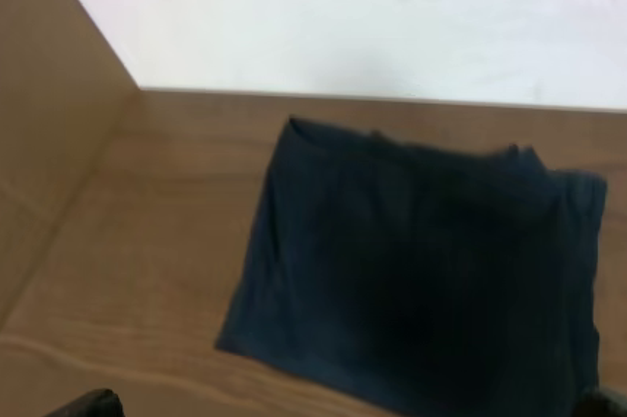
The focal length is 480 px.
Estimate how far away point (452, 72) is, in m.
0.492
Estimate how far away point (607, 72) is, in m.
0.448
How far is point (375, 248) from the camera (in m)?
0.399
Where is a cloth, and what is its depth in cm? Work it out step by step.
Location: (411, 301)
Endpoints: (256, 220), (590, 318)
Apparent size = sqrt((590 - 256)^2 + (318 - 220)^2) = 348 px
True size ≈ 27.9 cm
Depth = focal length * true size / apparent size = 480 * 27.9 / 348 = 38.5 cm
